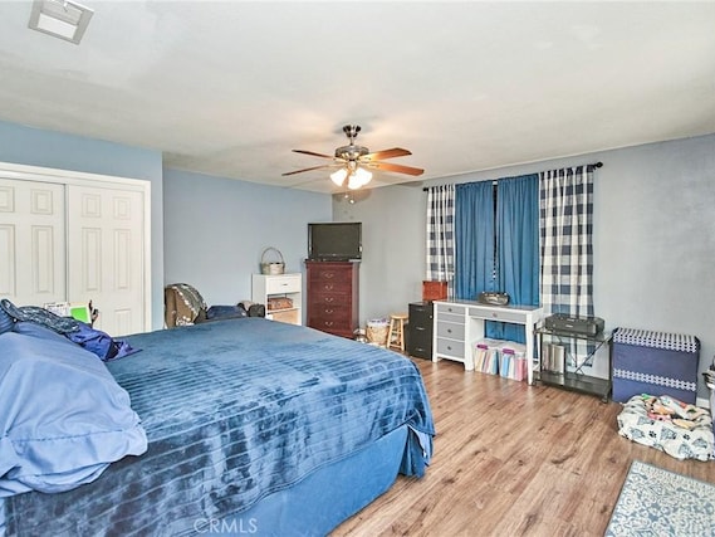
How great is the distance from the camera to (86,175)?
3340mm

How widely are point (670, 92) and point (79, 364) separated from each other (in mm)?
3690

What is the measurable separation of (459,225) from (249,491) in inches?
170

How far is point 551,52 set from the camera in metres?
2.04

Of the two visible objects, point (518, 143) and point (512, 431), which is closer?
point (512, 431)

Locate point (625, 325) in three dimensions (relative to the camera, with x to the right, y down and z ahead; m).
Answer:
(2.73, 0.58, 3.95)

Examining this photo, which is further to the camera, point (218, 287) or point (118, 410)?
point (218, 287)

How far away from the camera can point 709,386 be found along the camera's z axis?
313 cm

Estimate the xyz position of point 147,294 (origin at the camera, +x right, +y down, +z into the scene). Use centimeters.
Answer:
(-216, 27, 374)

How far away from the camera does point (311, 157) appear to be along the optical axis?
423 centimetres

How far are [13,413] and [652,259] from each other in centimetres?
477

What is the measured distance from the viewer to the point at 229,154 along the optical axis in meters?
4.06

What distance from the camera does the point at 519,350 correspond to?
4.34 m

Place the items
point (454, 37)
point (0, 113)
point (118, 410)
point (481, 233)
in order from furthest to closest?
point (481, 233) → point (0, 113) → point (454, 37) → point (118, 410)

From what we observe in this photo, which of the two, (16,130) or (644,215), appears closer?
(16,130)

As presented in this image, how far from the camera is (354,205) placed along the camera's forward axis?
21.2 ft

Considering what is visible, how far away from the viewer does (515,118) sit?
3.03m

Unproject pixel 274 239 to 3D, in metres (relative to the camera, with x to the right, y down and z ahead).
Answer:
(-1.36, -0.47, 6.02)

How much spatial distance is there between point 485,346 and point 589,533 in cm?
267

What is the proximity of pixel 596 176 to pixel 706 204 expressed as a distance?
94 centimetres

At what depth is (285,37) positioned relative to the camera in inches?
72.8

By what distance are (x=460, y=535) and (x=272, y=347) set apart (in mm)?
1440

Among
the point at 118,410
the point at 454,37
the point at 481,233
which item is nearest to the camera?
the point at 118,410
